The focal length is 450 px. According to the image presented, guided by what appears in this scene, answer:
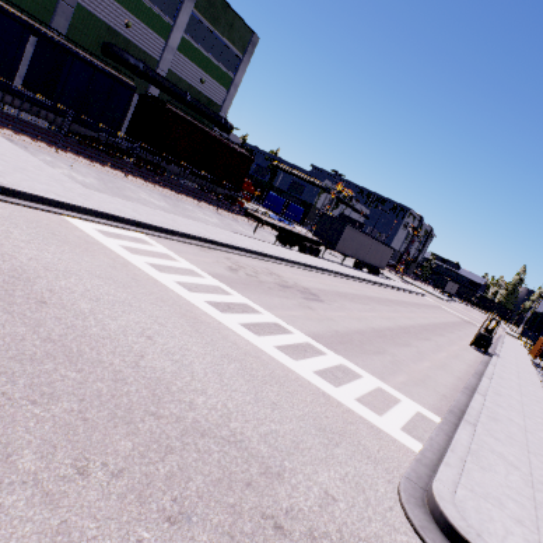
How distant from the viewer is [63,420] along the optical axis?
181 inches

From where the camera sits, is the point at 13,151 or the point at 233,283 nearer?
the point at 233,283

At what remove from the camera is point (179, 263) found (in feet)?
43.5

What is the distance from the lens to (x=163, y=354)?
22.9 feet

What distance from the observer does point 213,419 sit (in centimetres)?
577

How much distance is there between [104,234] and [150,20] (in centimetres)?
2789

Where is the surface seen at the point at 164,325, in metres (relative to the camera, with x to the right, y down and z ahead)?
(-1.85, 1.00, 8.18)

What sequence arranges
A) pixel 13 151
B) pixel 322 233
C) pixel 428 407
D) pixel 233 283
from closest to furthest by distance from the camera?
1. pixel 428 407
2. pixel 233 283
3. pixel 13 151
4. pixel 322 233

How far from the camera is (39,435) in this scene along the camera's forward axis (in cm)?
426

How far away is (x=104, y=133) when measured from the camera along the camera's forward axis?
2968 cm

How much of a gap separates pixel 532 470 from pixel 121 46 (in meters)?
35.6

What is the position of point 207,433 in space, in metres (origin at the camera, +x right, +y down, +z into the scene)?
(-0.74, 1.98, 5.41)

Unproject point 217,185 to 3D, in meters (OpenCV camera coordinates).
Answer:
(-4.33, -7.13, 39.47)

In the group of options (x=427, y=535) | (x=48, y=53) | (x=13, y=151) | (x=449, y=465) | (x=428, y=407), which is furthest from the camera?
(x=48, y=53)

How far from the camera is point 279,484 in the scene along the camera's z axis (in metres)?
4.97

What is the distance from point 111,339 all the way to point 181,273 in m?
5.55

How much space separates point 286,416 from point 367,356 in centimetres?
643

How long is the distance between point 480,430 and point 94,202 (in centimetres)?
1285

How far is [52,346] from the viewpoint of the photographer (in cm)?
590

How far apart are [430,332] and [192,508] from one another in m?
22.7

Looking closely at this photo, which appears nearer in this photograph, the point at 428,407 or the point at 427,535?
the point at 427,535

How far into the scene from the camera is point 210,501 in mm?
4281
